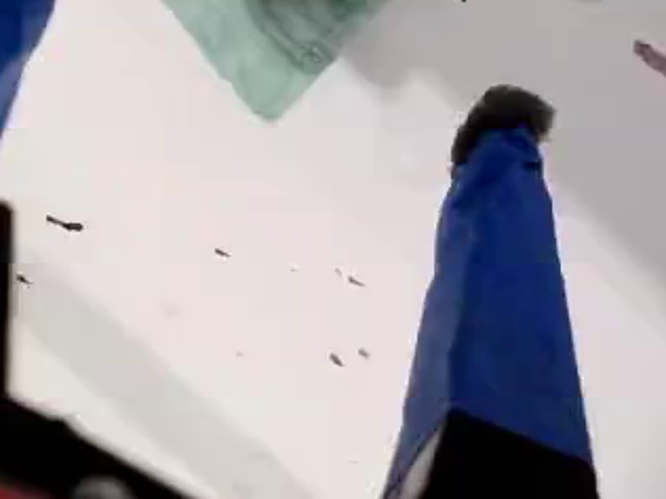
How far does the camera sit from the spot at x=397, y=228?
Close to 0.204 m.
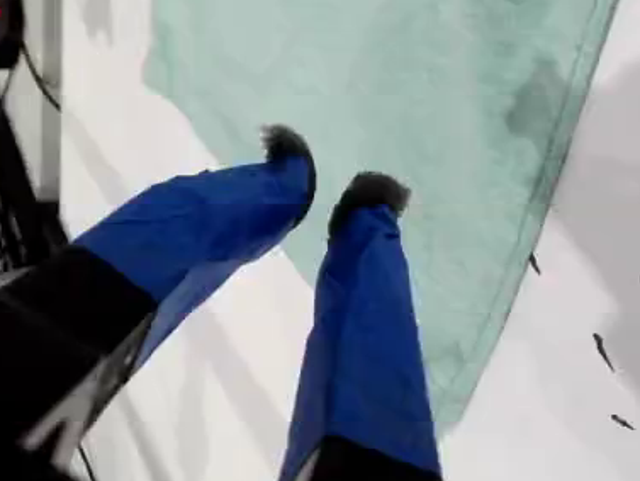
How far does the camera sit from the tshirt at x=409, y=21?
Close to 0.237 m.
